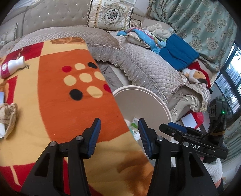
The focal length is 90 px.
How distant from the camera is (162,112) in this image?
36.2 centimetres

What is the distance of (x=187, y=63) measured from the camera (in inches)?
30.14

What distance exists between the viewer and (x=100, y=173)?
106mm

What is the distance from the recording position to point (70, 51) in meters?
0.276

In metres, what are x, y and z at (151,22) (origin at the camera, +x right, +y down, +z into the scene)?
(0.623, -1.453, 1.255)

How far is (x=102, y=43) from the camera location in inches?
34.94

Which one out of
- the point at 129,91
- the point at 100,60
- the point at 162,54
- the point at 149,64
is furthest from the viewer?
the point at 100,60

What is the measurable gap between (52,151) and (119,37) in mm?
1304

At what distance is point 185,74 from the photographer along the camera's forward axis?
777 millimetres

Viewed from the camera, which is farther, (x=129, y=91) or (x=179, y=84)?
(x=179, y=84)

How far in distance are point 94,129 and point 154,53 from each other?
0.990 m

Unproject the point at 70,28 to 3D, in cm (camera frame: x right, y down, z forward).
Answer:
(-58.6, -83.6, 76.0)

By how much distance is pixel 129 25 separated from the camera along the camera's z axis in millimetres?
1172

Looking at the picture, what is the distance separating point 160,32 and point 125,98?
1086 millimetres

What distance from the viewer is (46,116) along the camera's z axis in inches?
5.11

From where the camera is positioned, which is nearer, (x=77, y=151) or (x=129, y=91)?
(x=77, y=151)

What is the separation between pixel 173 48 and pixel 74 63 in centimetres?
108.9
